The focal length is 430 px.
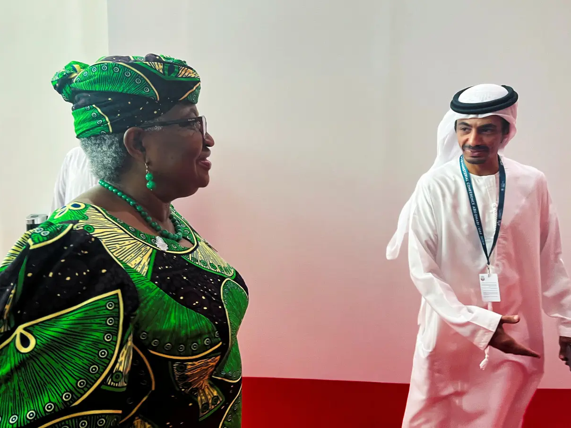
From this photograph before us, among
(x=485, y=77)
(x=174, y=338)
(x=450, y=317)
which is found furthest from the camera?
(x=485, y=77)

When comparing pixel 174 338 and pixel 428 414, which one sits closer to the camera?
pixel 174 338

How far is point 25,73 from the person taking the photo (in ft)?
7.88

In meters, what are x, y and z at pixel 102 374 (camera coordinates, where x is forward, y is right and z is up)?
(0.78, -0.33, -0.29)

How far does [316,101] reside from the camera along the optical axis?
2681mm

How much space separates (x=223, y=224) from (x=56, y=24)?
1.53 metres

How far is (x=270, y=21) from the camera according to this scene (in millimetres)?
2653

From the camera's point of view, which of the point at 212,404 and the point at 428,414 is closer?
the point at 212,404

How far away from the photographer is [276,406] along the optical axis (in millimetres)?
2770

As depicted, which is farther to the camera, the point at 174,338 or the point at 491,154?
the point at 491,154

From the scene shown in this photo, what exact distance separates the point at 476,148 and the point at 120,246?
1479mm

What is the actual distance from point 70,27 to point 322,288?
87.5 inches

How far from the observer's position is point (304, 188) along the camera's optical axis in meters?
2.73

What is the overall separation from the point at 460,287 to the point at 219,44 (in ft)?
6.46

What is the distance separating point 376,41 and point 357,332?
1.80m

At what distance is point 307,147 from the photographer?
2.71m

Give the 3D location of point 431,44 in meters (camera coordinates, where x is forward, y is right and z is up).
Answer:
(2.58, 0.87, 1.01)

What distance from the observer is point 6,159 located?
240 centimetres

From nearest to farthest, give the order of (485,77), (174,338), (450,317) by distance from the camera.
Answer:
(174,338) < (450,317) < (485,77)

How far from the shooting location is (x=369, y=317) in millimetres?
2738

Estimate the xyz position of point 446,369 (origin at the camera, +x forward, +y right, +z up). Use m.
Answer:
(1.85, 0.69, -0.66)

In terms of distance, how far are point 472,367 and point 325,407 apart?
119 centimetres

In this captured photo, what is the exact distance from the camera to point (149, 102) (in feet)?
3.32
